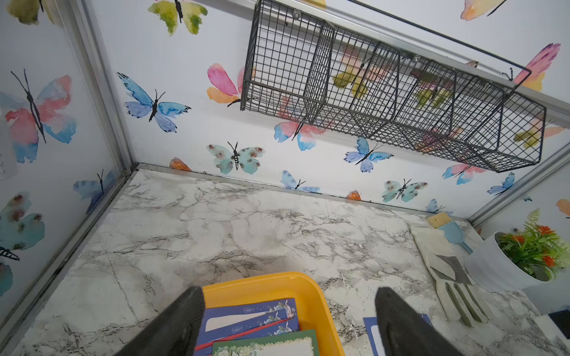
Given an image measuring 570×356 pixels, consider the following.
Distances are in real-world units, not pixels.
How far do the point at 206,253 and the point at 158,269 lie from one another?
0.085m

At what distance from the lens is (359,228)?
576mm

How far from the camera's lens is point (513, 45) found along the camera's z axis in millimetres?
397

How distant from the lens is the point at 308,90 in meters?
0.415

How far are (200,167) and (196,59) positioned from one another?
259mm

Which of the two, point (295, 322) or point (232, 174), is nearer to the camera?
point (295, 322)

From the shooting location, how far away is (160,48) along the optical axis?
1.248 feet

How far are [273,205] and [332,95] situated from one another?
0.975 feet

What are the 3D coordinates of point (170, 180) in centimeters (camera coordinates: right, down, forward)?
(-30.1, -0.2, 51.2)

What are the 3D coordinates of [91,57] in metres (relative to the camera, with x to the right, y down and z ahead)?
(-0.364, -0.215, 0.370)

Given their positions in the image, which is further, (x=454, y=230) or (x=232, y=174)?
(x=454, y=230)

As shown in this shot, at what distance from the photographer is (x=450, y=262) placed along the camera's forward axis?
575 millimetres

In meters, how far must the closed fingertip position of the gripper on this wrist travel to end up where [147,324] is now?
0.352

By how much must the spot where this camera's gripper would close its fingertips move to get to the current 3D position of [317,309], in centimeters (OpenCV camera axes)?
(5.0, 15.3, 24.2)

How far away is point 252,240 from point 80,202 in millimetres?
384

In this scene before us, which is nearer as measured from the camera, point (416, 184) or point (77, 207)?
point (77, 207)

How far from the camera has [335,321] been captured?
1.293 feet

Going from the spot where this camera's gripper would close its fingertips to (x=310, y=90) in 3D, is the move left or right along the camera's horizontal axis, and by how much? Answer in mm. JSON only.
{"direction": "right", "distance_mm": 47}

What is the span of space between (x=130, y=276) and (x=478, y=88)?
0.776 metres

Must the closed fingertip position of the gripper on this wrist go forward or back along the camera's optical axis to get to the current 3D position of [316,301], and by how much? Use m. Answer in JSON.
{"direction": "forward", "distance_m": 0.248}

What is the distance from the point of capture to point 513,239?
504 millimetres

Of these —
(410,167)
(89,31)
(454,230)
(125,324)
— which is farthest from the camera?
(454,230)

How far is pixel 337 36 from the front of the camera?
35.6cm

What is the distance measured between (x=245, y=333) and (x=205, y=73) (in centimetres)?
46.6

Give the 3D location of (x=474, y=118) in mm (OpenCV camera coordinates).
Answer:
(452, -143, 481)

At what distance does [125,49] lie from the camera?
1.246ft

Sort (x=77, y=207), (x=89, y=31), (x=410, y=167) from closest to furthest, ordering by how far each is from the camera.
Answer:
1. (x=89, y=31)
2. (x=77, y=207)
3. (x=410, y=167)
